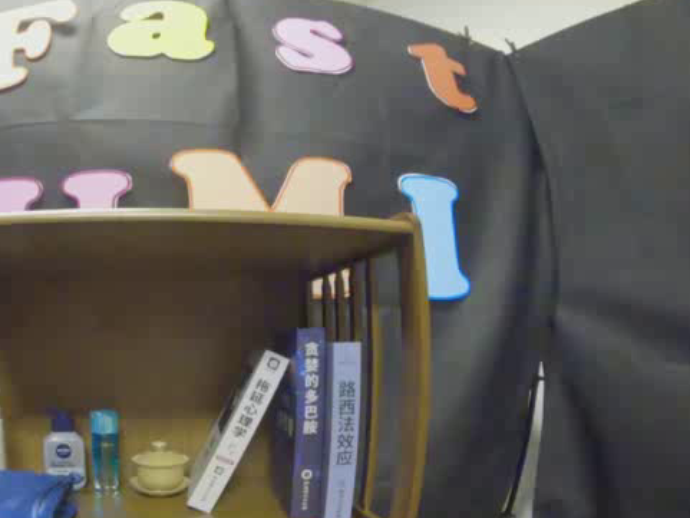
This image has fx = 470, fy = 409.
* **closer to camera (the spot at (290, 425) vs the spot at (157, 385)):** spot at (290, 425)
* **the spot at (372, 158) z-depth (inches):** 42
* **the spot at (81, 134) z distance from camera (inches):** 33
